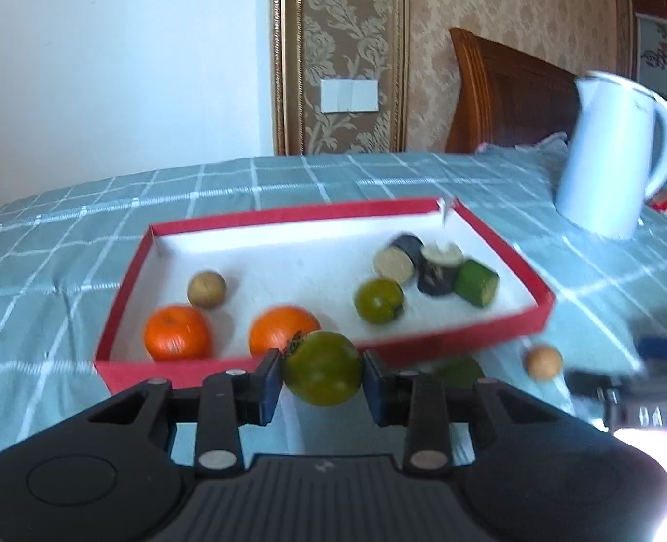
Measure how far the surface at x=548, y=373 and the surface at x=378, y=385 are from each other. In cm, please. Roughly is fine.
Close to 16 cm.
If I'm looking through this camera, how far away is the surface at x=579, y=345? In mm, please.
232 mm.
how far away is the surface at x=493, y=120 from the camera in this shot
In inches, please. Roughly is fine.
About 41 in.
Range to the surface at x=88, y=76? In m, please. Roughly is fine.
Somewhere near 0.60 m.
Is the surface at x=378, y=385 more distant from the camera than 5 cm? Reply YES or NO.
YES
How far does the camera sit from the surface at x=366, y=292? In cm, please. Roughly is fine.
Roughly 24 cm.
